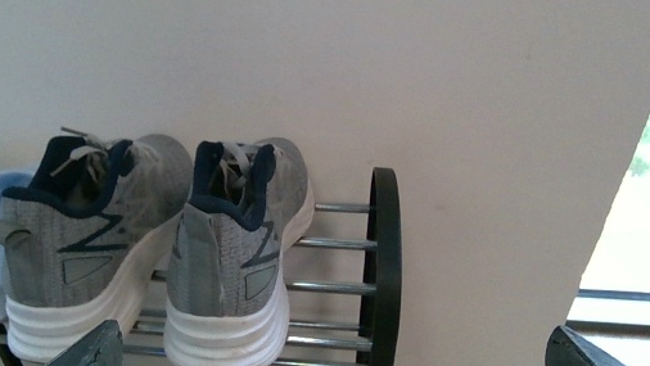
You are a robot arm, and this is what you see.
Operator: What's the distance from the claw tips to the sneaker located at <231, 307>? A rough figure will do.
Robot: 23 centimeters
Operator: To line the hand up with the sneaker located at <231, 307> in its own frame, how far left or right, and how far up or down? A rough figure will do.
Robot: 5 centimeters to the left, 14 centimeters down
